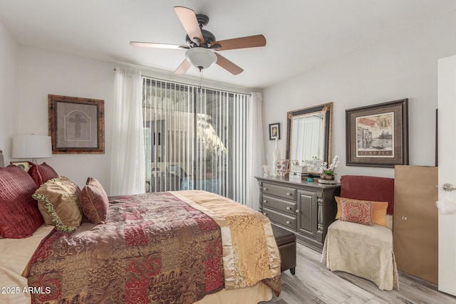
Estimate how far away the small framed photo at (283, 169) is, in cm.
395.5
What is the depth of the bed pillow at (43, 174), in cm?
200.2
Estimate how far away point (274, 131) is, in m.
4.469
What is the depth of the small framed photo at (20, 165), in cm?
251.0
